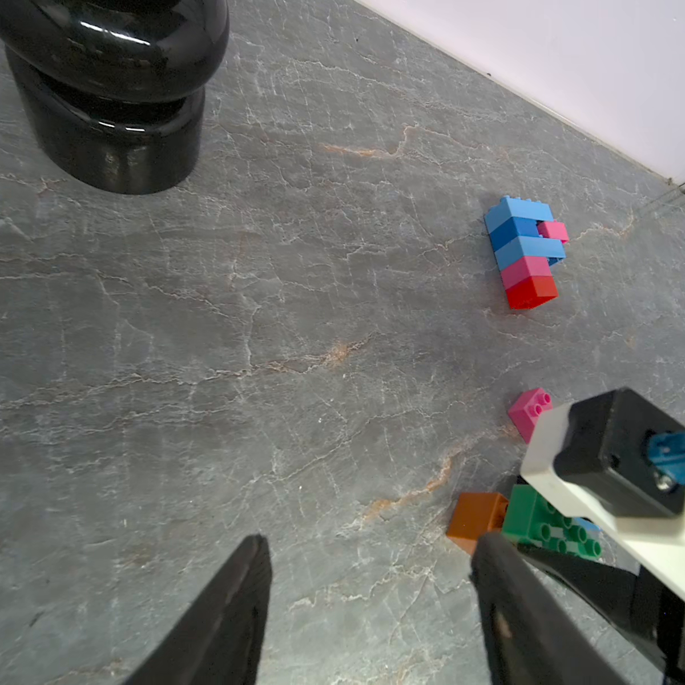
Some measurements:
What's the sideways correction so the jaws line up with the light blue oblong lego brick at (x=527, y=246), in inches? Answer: Just about 6.0 inches right.
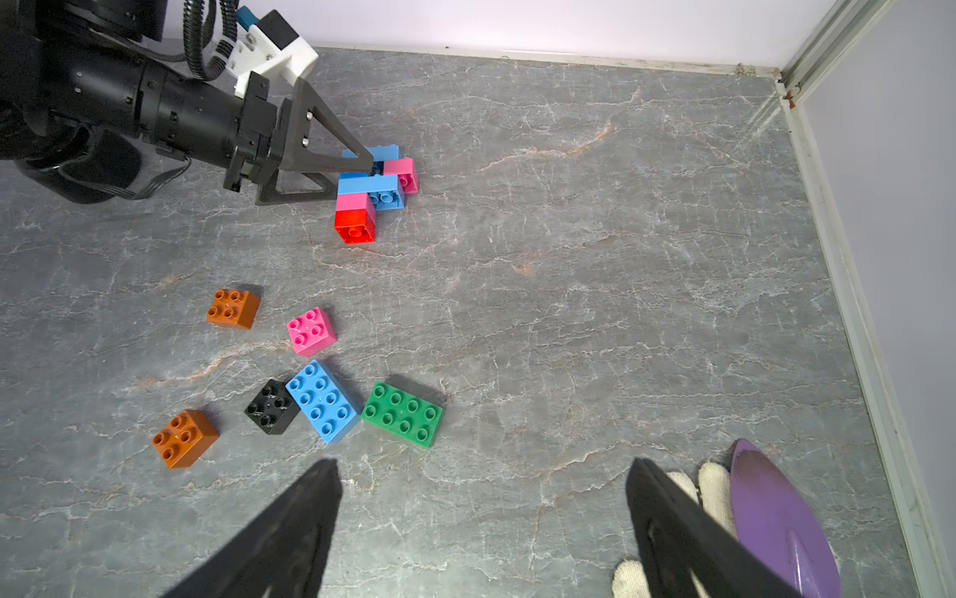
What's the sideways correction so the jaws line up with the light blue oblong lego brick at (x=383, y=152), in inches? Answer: Just about 4.5 inches left.
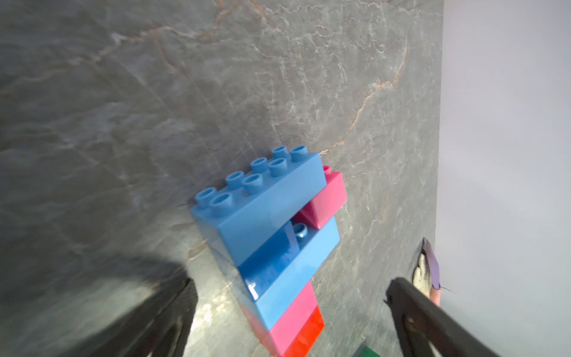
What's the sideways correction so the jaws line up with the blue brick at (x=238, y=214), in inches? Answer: Just about 0.8 inches left.
